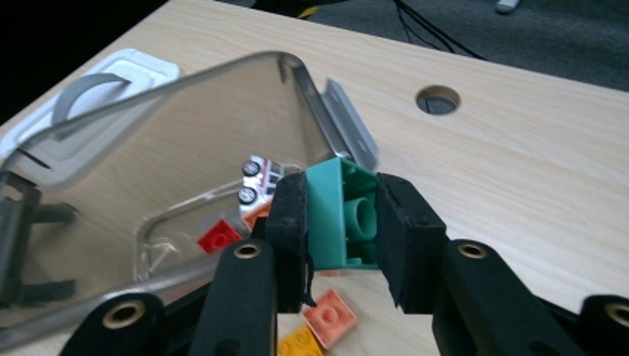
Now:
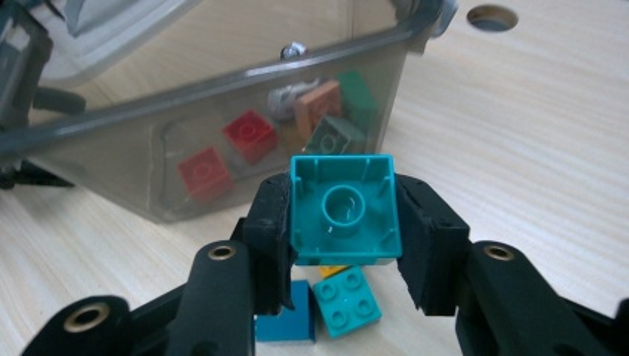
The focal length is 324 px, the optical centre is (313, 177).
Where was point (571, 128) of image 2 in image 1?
[507, 215]
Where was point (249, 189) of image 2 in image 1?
hidden
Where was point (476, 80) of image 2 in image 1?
[425, 168]
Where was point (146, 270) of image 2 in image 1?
out of view
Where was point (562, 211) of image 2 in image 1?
hidden
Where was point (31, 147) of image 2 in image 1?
moved
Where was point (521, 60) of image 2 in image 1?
[463, 144]
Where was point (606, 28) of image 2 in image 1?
[535, 109]
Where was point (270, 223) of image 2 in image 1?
on the gripper
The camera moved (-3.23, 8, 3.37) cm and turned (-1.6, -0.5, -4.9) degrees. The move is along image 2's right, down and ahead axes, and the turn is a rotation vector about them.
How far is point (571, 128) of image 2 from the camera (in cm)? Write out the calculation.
Match in image 1: (507, 215)
Lens distortion: small
With the camera's turn undone = (507, 215) rotated by (1.6, 0.5, 4.9) degrees = (507, 223)
Parallax in y = 223 - 128 = 95 px
Pixels from centre = 223 - 177 = 46 px
Depth = (focal length * move down - pixels from centre * move ahead) / parallax = (324 * 8 - 46 * 3.37) / 95 = (2592 - 155.02) / 95 = 2436.98 / 95 = 25.7 cm
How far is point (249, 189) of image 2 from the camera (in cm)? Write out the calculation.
Match in image 1: hidden, so can't triangulate
Depth by eye: about 23.2 cm
